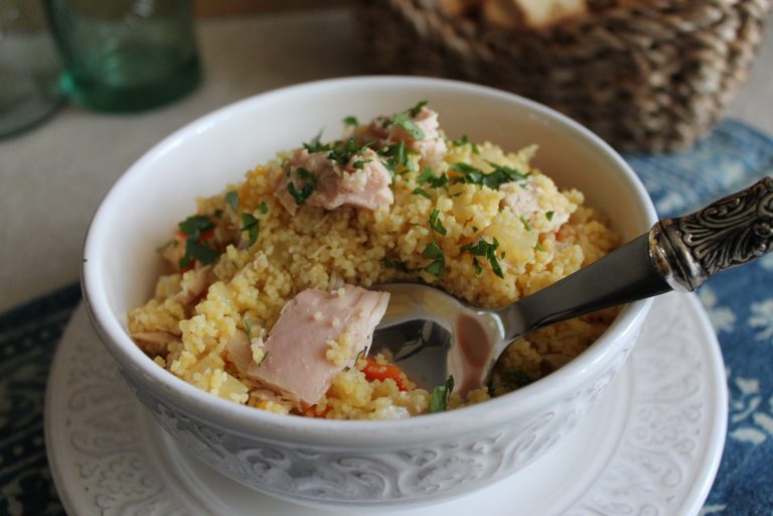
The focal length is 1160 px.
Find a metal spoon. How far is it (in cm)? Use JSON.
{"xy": [594, 286], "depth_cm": 29.9}
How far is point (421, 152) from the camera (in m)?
0.348
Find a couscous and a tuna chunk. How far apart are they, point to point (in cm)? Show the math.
Couscous: at (353, 239), depth: about 32.9 cm
Tuna chunk: at (318, 340), depth: about 30.8 cm
Offset in the image plane: about 2.8 cm
Depth offset = 32.9 - 30.8 = 2.1 cm
Distance = sqrt(offset in the image plane^2 + depth offset^2) = sqrt(2.8^2 + 2.1^2) = 3.5 cm
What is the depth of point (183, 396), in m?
0.280
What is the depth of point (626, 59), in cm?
45.6
